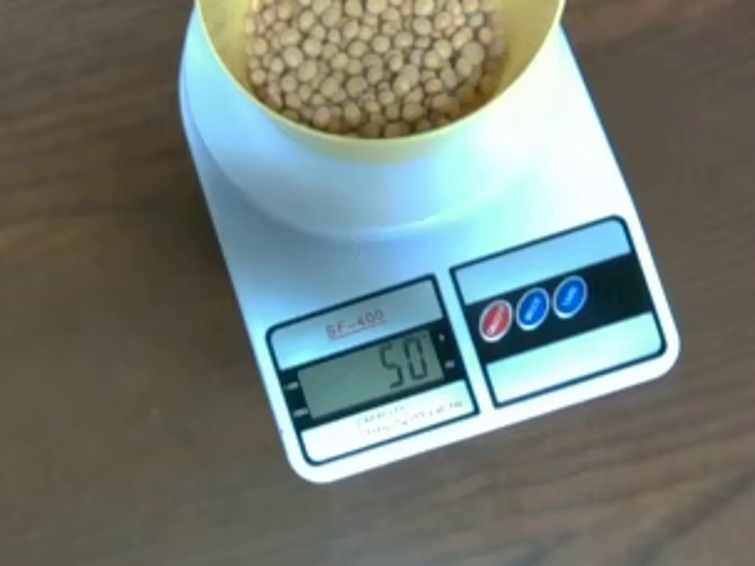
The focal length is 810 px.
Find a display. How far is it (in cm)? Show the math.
Location: (396, 366)
Edges: (306, 396), (435, 353)
Apparent span = √((435 − 306)² + (396 − 353)²) = 136 px
True span ≈ 5.1 cm
Distance = focal length × true span / apparent span = 810 × 5.1 / 136 = 30.4 cm
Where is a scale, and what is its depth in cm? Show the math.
Location: (445, 274)
Edges: (227, 261), (606, 141)
Apparent span = √((606 − 227)² + (261 − 141)²) = 398 px
True span ≈ 15.0 cm
Distance = focal length × true span / apparent span = 810 × 15.0 / 398 = 30.5 cm
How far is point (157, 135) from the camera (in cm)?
34.7
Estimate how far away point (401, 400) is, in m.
0.303
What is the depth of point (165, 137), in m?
0.346
